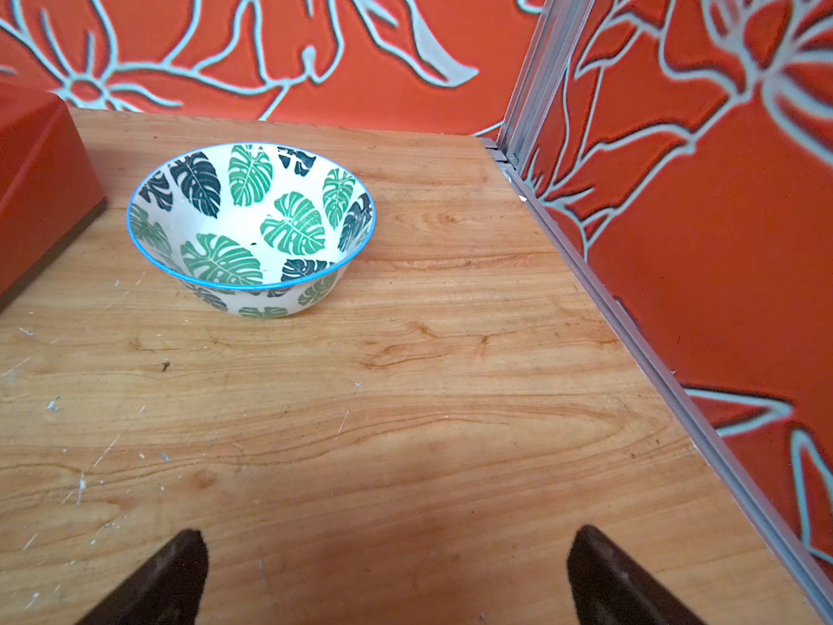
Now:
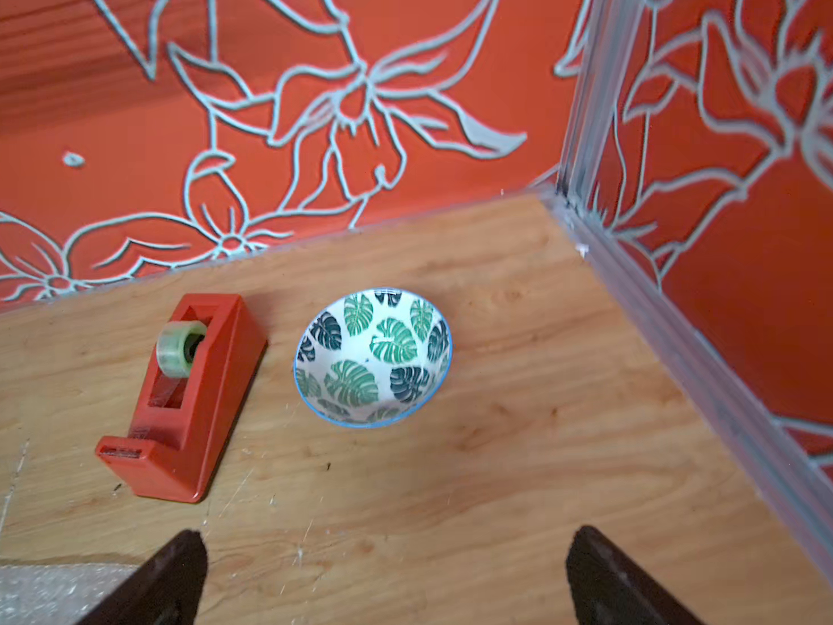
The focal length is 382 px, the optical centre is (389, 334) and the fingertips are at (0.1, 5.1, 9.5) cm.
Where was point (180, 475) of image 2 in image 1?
out of view
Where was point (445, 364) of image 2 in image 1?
[358, 250]
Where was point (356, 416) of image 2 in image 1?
[223, 297]
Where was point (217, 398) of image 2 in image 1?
out of view
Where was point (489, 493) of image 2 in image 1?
[399, 420]
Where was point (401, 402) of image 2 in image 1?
[293, 287]
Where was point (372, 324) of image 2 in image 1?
[268, 198]
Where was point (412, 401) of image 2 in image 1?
[308, 292]
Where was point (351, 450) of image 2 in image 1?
[207, 350]
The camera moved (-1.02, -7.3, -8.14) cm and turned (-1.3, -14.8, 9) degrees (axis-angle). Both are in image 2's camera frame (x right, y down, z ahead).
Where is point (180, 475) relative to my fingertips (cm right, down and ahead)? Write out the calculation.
In image 1: out of view, so can't triangulate
Depth ≈ 27.8 cm
Right of the camera ≈ -15.3 cm
Down from the camera ≈ 9.6 cm
From the fingertips = (right, down, depth) - fingertips = (-15.3, 9.6, 27.8) - (0.1, 5.1, 9.5) = (-15.4, 4.5, 18.3) cm
Between the fingers? no
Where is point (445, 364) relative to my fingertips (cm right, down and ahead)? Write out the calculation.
In image 1: (358, 250)
Lens distortion: small
With the camera's turn undone = (358, 250) rotated by (1.3, 14.8, -9) degrees = (443, 238)
Parallax in y = 238 - 364 = -126 px
Pixels from centre = 238 - 334 = -96 px
Depth = (focal length × move down - pixels from centre × move ahead) / parallax = (382 × (-7.3) - (-96) × (-8.14)) / (-126) = (-2788.6 - 781.44) / (-126) = -3570.04 / (-126) = 28.3 cm
Right of the camera = (x - centre x) × depth / focal length = (445 - 389) × 28.3 / 382 = 4.1 cm
Down from the camera = (y - centre y) × depth / focal length = (364 - 334) × 28.3 / 382 = 2.2 cm
From the fingertips = (right, down, depth) - fingertips = (4.1, 2.2, 28.3) - (0.1, 5.1, 9.5) = (4.0, -2.9, 18.8) cm
Between the fingers? no
